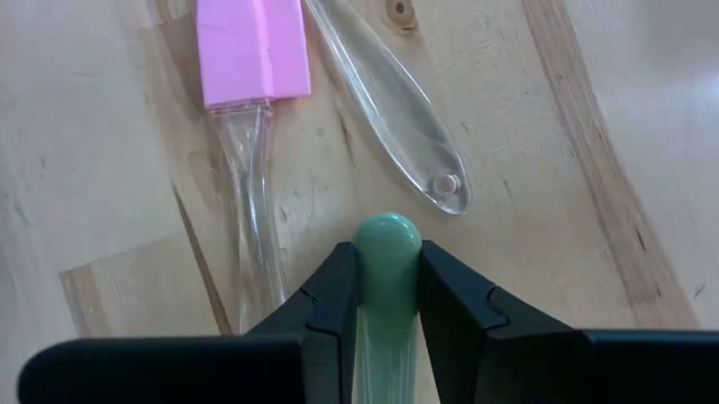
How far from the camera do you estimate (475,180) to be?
107 mm

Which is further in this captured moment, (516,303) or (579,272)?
(579,272)

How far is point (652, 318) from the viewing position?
0.11 m

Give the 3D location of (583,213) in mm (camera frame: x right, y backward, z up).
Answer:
(67, -107, -4)

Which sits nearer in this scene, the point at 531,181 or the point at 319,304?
the point at 319,304

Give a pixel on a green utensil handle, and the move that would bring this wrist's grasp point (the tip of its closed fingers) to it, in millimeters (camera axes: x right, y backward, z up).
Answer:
[387, 242], offset (-3, 13, 7)

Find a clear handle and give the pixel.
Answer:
(249, 152)

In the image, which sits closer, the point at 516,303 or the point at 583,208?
the point at 516,303

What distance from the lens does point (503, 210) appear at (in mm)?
107

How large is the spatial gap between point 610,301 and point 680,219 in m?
0.03

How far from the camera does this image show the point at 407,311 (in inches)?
3.90

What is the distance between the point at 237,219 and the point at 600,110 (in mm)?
112

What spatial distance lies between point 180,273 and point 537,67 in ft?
0.40

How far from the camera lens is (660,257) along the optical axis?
107mm

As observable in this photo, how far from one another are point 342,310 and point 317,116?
0.06 metres

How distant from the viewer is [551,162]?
10.7 centimetres

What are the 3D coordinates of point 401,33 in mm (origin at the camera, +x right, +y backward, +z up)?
(13, -107, 49)

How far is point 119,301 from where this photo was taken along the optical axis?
0.360ft

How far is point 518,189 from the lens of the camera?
0.11 meters
